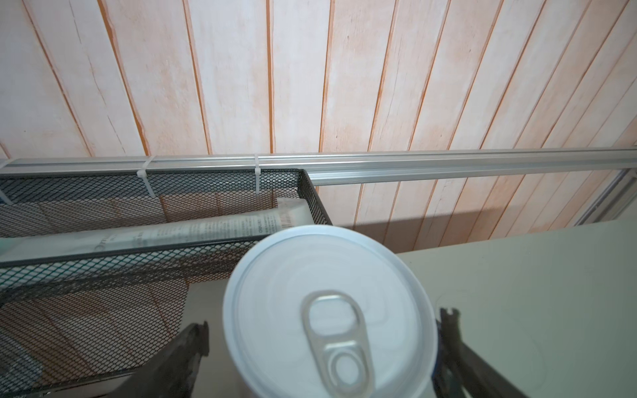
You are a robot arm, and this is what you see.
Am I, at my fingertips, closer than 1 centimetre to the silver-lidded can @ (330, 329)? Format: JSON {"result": false}
